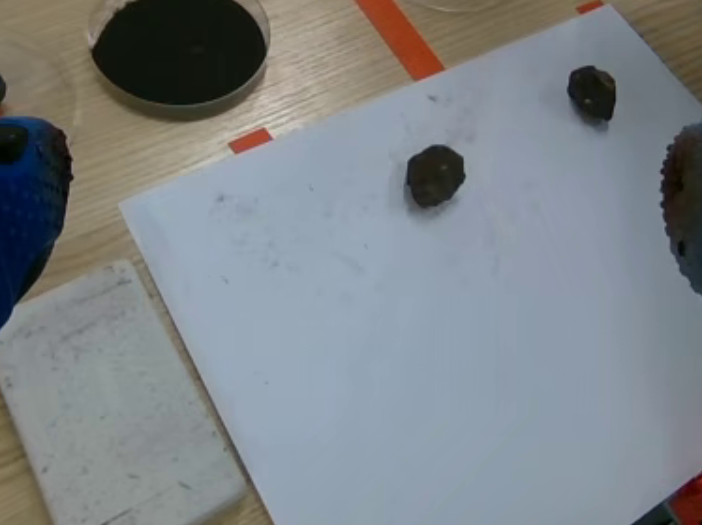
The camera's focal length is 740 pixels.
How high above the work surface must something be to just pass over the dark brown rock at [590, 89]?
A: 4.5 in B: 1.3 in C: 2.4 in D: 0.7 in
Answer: D
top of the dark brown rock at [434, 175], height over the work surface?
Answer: 0.7 in
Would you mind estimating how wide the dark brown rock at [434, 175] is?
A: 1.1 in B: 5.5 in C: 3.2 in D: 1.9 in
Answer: A
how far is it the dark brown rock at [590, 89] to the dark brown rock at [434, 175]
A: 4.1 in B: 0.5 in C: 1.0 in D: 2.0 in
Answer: A
